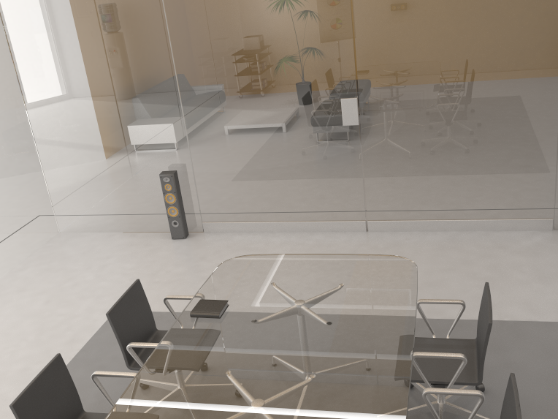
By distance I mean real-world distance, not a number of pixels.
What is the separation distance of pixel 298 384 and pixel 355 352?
1.18ft

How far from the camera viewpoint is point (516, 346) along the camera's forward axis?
14.1 feet

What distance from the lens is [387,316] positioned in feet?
11.5

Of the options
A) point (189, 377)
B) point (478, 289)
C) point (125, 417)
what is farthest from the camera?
point (478, 289)

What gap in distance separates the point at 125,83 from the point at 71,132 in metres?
0.85

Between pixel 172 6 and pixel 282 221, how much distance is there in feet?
7.41

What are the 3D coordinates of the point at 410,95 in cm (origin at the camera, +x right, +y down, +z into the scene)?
(116, -101, 572)

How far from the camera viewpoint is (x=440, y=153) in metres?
5.85

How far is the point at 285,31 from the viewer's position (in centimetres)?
577

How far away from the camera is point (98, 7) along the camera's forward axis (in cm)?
613

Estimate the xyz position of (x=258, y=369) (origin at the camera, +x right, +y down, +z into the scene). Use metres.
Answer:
(-0.10, 0.79, 3.20)

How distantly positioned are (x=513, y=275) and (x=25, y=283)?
440 cm

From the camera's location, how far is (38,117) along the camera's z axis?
22.1 feet

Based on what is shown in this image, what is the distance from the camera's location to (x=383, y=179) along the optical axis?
6074mm

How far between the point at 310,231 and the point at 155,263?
60.7 inches

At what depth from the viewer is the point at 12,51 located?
6525 millimetres

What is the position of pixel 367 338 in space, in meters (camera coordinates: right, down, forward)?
(0.46, 0.67, 3.34)

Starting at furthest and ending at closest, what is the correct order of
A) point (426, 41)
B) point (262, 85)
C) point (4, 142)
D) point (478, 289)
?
point (4, 142)
point (262, 85)
point (426, 41)
point (478, 289)

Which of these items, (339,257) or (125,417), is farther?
(339,257)

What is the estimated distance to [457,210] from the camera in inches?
237

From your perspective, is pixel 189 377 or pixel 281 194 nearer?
pixel 189 377

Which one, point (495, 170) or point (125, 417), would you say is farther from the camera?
point (495, 170)

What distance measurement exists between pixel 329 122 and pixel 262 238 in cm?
134
